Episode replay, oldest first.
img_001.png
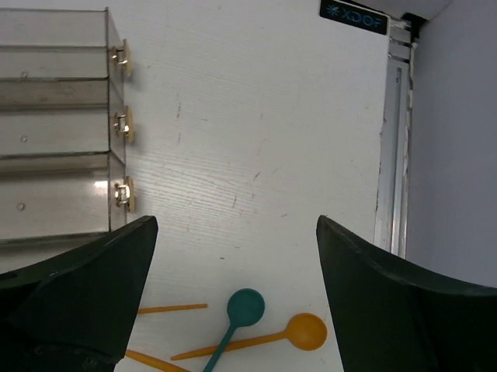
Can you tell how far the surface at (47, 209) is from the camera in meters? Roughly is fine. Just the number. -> 0.34
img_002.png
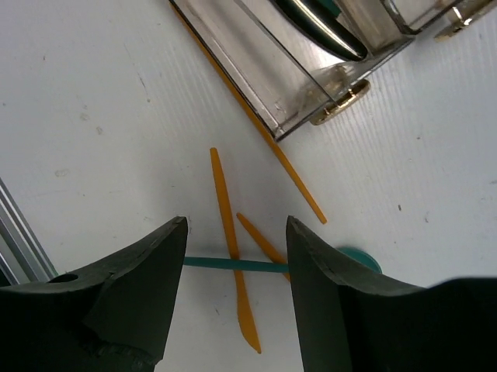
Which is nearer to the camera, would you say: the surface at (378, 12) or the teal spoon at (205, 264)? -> surface at (378, 12)
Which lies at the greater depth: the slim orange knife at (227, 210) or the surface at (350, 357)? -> slim orange knife at (227, 210)
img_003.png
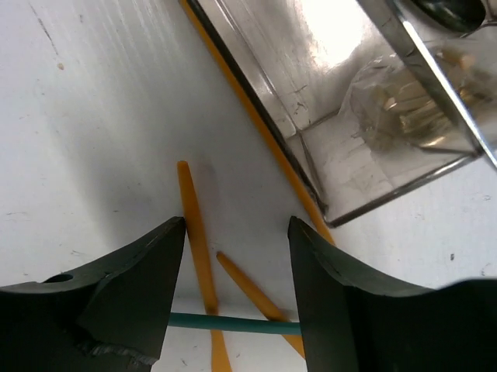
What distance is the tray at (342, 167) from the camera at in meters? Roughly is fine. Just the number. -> 0.09
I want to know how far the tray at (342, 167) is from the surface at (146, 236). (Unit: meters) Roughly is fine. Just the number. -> 0.08
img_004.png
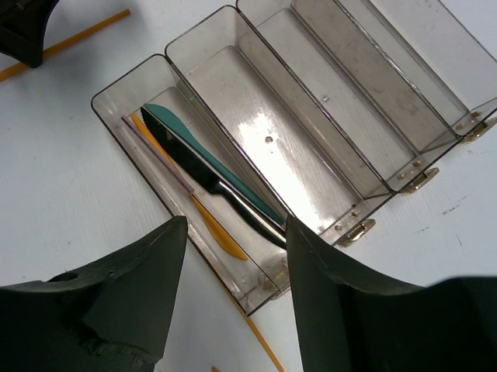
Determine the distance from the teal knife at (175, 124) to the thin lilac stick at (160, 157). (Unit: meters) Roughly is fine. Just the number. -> 0.04
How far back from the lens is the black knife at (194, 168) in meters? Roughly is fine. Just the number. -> 0.31
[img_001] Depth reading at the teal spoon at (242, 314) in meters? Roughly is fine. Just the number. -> 0.34
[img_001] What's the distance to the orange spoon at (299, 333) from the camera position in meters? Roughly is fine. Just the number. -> 0.35
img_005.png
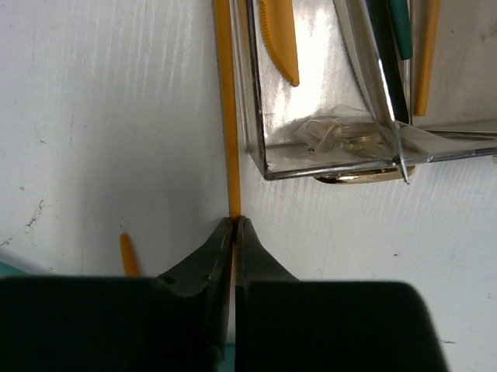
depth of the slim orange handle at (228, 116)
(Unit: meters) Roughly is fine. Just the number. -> 0.14
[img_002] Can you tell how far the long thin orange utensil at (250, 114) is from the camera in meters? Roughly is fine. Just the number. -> 0.22
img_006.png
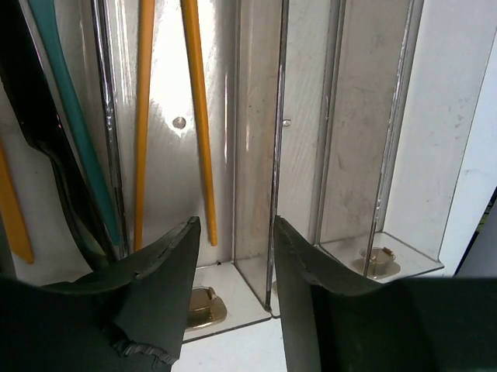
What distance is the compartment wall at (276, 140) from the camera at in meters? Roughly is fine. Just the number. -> 0.16
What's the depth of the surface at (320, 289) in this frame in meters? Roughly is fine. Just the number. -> 0.06
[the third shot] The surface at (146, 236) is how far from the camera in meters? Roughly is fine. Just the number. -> 0.11
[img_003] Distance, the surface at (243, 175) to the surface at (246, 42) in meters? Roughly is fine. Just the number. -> 0.05
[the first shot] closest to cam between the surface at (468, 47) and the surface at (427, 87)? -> surface at (468, 47)
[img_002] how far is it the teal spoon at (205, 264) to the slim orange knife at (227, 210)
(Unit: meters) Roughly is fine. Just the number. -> 0.05
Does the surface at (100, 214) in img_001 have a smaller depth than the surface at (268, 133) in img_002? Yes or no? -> No
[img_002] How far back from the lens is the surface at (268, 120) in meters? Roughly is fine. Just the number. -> 0.22
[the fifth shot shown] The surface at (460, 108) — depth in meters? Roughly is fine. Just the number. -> 0.15
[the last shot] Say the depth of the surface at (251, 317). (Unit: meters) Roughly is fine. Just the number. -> 0.19
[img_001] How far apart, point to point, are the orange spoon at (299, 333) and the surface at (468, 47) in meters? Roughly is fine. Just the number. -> 0.42
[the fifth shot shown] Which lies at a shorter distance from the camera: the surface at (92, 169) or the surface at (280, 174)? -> surface at (280, 174)
